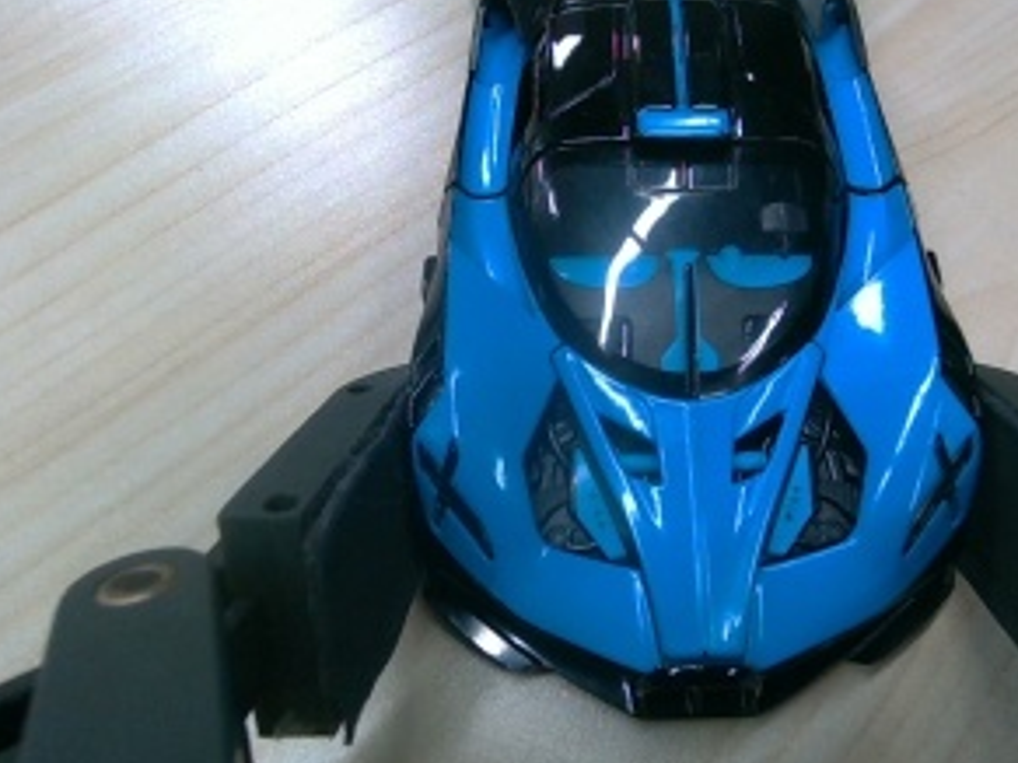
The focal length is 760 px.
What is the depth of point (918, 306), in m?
0.08
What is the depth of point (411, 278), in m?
0.13
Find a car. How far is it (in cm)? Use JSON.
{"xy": [690, 418], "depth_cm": 7.8}
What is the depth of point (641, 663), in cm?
7.2
